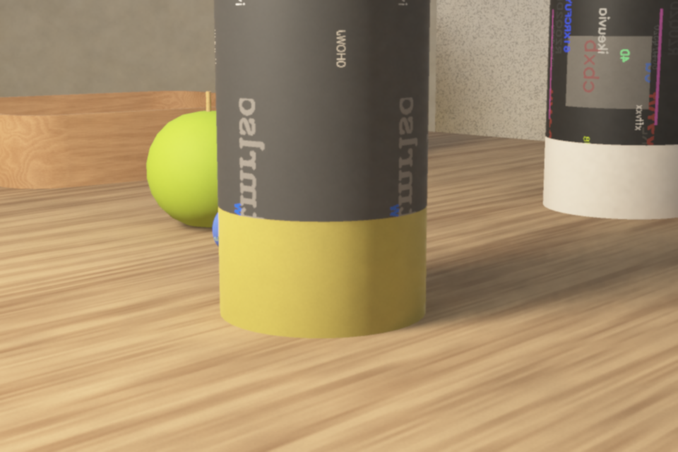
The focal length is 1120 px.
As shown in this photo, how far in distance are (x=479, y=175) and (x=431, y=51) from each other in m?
2.682

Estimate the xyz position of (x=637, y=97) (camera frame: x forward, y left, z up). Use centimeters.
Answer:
(59.4, -15.8, 6.8)

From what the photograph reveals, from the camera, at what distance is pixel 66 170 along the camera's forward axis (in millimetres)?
720

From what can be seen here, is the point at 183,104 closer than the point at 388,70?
No

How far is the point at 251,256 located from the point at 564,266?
0.168 metres

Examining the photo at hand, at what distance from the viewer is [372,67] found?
0.366 m

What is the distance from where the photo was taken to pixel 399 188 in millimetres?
380

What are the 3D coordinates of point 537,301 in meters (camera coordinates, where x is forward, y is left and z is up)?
(0.429, -0.076, -0.029)

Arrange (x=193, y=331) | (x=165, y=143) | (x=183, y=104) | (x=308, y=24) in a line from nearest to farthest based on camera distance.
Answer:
(x=308, y=24) < (x=193, y=331) < (x=165, y=143) < (x=183, y=104)

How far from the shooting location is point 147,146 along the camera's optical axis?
751 mm

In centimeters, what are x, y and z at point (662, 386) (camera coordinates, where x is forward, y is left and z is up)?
(32.8, -9.5, -4.7)

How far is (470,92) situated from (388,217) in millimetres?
968

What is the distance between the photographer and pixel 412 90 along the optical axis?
37.8 centimetres

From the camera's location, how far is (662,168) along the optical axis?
60.2 cm

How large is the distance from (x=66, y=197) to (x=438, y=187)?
0.234 meters

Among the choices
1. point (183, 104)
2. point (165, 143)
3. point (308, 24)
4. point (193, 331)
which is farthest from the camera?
point (183, 104)

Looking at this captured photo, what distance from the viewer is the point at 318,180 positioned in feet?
1.209

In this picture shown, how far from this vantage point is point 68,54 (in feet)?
11.005

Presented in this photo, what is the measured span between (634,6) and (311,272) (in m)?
0.298

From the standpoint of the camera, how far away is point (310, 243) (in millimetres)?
373

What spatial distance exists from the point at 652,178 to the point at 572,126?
5.1 centimetres

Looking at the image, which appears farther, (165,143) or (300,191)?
(165,143)
